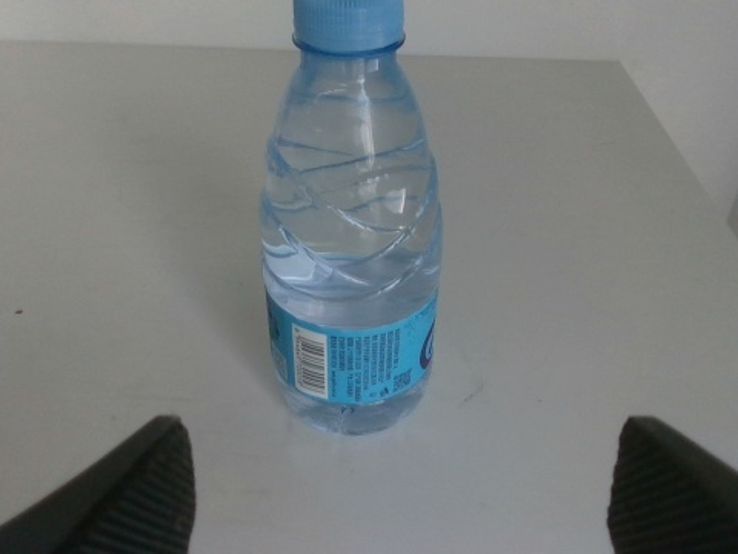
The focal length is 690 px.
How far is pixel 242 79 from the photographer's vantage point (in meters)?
0.552

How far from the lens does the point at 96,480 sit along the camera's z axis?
9.1cm

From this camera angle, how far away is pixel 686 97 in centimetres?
63.1

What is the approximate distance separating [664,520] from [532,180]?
14.43 inches

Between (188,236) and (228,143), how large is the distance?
0.349 feet

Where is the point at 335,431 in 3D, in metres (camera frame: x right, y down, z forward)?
(-0.013, 0.062, 0.281)

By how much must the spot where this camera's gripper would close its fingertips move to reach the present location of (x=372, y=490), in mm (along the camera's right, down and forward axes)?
(-5, 50, 147)

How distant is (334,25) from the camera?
7.52 inches

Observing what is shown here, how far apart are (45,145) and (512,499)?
370 mm

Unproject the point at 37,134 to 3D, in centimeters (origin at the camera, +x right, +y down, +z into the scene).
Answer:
(-22.2, -9.5, 46.8)

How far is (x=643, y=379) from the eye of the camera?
1.035 feet

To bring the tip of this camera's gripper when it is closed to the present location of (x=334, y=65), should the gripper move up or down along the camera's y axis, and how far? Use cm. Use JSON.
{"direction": "up", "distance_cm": 9.1}

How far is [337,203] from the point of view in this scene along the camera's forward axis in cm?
21.7

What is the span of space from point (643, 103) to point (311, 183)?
0.417m

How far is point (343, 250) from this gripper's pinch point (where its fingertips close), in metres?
0.114

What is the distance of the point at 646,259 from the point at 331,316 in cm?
22.4

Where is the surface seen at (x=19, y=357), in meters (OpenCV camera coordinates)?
(-0.155, 0.036, 0.311)

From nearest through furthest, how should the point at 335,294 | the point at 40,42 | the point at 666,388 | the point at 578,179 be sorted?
the point at 335,294
the point at 666,388
the point at 578,179
the point at 40,42

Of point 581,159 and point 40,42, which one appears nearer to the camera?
point 581,159

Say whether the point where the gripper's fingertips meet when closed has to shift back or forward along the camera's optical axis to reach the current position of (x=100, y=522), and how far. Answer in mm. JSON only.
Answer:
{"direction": "back", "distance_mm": 36}

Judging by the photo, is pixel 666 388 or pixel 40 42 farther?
pixel 40 42

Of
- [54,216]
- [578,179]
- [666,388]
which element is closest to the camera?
[666,388]

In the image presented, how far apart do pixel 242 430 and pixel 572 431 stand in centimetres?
13.7

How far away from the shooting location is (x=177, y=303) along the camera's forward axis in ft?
1.124

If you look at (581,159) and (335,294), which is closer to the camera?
(335,294)

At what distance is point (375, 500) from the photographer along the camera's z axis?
262 millimetres

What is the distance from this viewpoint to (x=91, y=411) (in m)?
0.289
